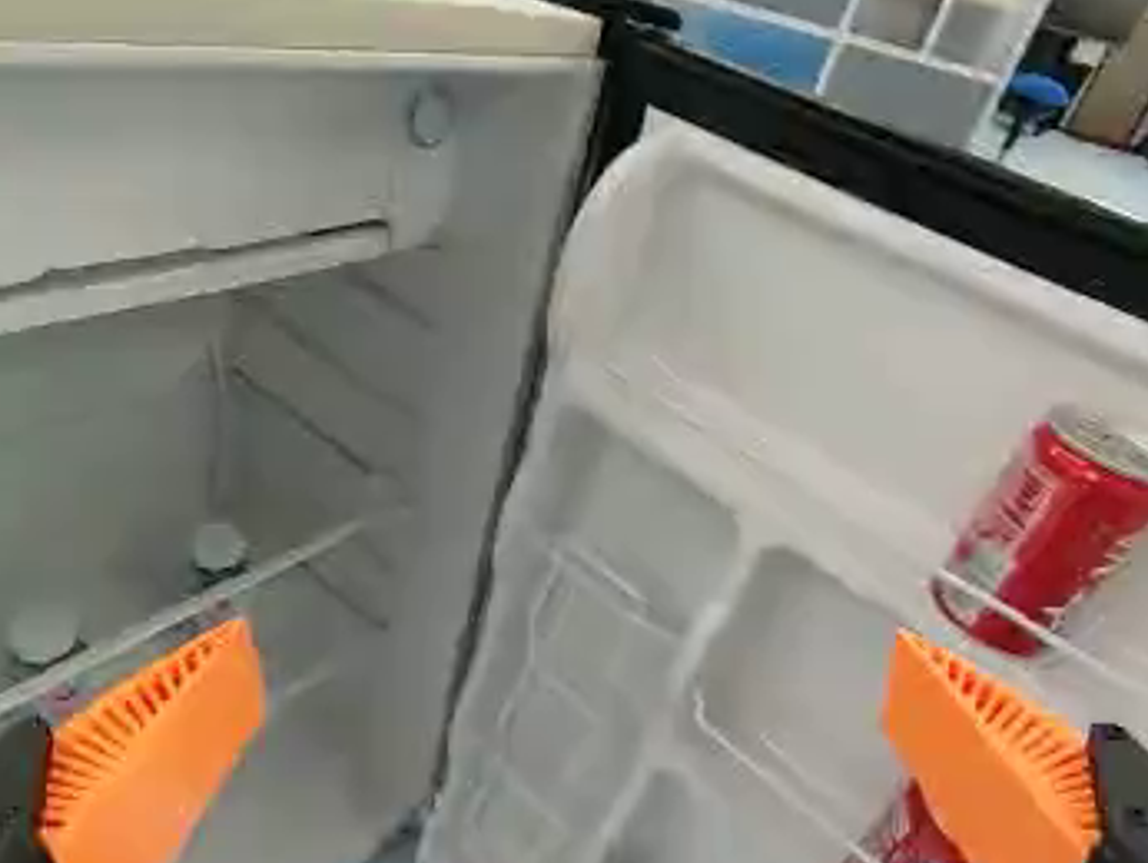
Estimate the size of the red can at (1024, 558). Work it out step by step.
Real size ≈ 10.5 cm
Edge pixels: (968, 628), (1127, 432)
Apparent size = sqrt((1127 - 968)^2 + (628 - 432)^2) = 252 px
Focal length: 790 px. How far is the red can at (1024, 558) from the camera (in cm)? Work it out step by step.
Depth = focal length * real size / apparent size = 790 * 10.5 / 252 = 32.9 cm
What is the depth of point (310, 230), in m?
0.46
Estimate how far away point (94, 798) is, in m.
0.12
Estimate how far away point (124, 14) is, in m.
0.25
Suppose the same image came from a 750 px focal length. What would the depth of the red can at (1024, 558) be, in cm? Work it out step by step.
Depth = focal length * real size / apparent size = 750 * 10.5 / 252 = 31.2 cm
